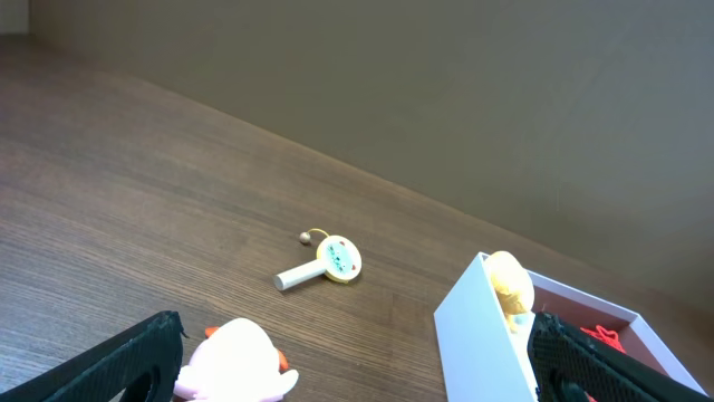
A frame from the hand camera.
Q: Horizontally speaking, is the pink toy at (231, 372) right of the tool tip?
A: No.
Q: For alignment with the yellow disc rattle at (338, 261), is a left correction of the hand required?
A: Yes.
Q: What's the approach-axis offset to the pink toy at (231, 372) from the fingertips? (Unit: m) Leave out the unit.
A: 0.072
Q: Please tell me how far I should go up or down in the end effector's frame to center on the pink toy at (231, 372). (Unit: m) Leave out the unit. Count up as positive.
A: -0.107
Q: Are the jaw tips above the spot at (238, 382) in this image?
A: Yes.
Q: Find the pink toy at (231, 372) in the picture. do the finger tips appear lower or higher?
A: Higher.
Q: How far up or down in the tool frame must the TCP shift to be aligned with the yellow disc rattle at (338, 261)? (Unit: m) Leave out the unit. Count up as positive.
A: -0.144
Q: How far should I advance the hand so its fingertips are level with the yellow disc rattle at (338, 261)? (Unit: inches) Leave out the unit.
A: 9.2
